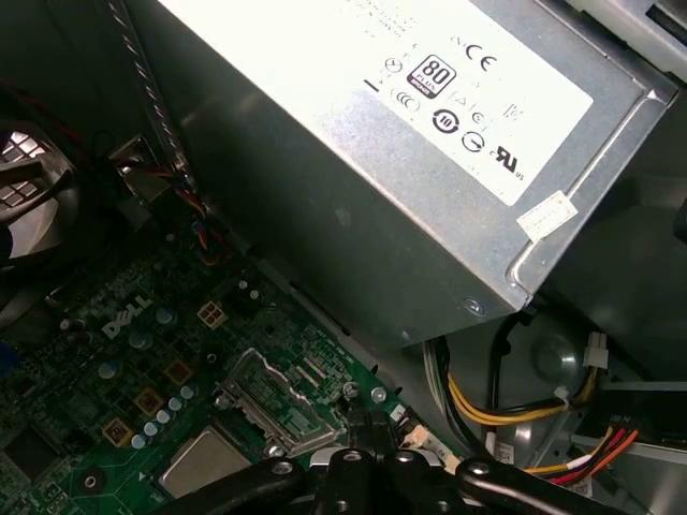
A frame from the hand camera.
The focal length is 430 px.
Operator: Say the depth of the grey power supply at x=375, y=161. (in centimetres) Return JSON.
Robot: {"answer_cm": 9.7}
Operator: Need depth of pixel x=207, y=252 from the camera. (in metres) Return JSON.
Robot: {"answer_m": 0.227}
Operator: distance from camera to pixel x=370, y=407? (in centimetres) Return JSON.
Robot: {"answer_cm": 22.0}
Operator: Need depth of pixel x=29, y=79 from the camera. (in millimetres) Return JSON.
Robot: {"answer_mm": 135}
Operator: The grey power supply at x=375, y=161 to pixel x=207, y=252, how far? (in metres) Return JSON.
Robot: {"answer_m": 0.154}
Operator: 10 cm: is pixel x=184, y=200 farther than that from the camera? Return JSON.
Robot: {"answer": true}
